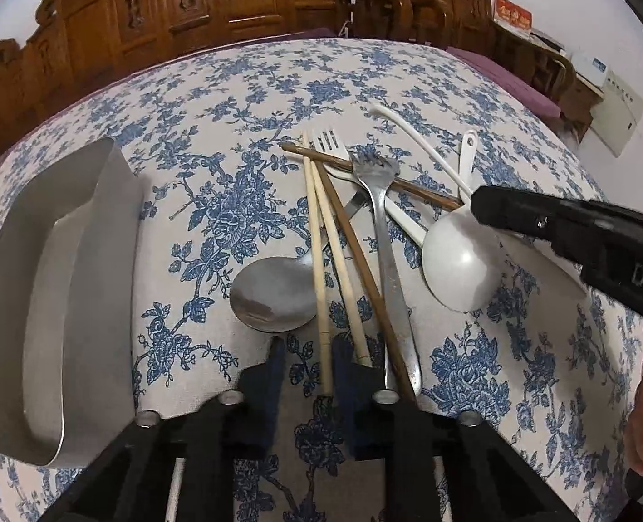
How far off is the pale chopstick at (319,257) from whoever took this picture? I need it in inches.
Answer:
About 5.9 in
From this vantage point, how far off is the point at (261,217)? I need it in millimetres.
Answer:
About 171 mm
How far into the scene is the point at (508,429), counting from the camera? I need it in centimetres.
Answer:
About 10.4 cm
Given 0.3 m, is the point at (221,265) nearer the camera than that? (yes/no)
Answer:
Yes
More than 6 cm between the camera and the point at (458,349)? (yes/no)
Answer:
Yes
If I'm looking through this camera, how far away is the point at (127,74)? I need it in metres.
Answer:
About 0.729 m
